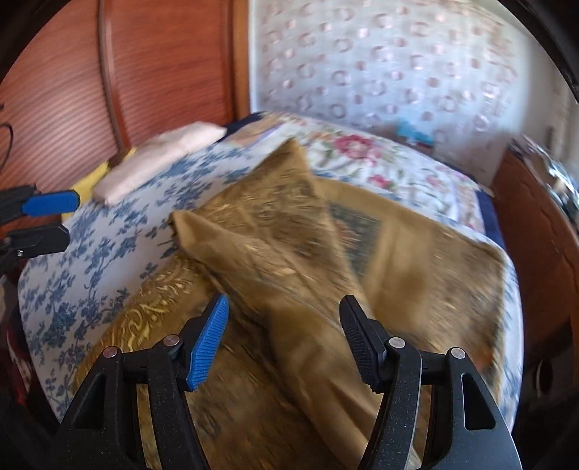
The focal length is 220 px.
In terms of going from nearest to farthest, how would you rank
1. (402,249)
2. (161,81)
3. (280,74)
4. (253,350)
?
(253,350) < (402,249) < (161,81) < (280,74)

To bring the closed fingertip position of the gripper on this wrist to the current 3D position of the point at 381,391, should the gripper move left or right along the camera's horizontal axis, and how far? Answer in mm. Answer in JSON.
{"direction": "right", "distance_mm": 32}

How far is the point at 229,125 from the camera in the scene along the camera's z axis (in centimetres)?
105.3

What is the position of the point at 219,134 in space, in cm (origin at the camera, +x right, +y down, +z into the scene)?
(-12.6, -20.8, 39.2)

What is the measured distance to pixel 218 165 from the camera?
1.107 ft

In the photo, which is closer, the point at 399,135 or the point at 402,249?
the point at 402,249

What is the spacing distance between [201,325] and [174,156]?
0.335m

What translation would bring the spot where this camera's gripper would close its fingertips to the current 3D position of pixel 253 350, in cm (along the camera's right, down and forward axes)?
(-2.2, 4.0, 1.0)

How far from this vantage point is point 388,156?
96.4cm

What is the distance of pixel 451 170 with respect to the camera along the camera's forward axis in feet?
3.200

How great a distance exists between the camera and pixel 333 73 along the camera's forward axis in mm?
1468

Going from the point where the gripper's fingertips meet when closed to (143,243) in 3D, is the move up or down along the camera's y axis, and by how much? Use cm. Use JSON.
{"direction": "up", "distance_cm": 3.2}

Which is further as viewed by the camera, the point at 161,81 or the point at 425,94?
the point at 425,94

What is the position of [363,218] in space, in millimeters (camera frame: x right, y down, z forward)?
(91, -24, 242)

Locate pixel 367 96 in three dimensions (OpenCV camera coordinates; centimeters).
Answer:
(70.4, -119.5, 148.1)

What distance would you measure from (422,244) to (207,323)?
22.7 centimetres

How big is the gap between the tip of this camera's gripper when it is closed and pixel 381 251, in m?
0.127

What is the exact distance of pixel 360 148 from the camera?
991 mm

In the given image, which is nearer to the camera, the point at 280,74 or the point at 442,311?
the point at 442,311

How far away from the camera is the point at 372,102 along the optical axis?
58.86 inches

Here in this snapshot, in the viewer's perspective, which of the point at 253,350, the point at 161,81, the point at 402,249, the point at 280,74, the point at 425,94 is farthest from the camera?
the point at 280,74

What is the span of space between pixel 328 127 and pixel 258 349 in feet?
4.264

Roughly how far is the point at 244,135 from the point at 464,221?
1035 mm

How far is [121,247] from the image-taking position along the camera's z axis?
0.215 meters

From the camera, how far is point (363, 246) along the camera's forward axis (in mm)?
213

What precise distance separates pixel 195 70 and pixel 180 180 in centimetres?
90.8

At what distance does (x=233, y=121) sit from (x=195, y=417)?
1.410 m
